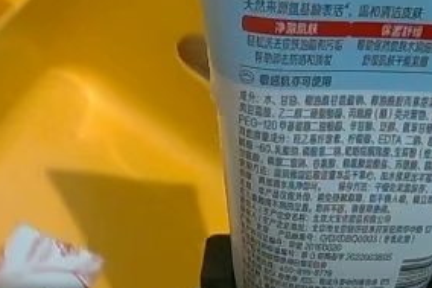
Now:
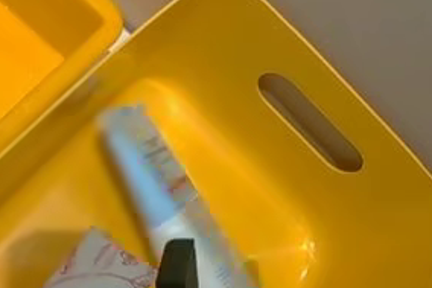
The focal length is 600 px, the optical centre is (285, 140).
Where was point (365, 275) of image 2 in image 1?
hidden
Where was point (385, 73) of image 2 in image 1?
hidden
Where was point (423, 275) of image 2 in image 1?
hidden
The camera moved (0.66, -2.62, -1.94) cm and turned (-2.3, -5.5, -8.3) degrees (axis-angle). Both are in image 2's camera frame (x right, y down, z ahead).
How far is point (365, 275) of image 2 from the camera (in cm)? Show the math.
In image 1: hidden, so can't triangulate
Estimated depth ≈ 35.9 cm
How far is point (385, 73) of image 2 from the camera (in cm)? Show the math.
In image 1: hidden, so can't triangulate
Estimated depth ≈ 30.0 cm
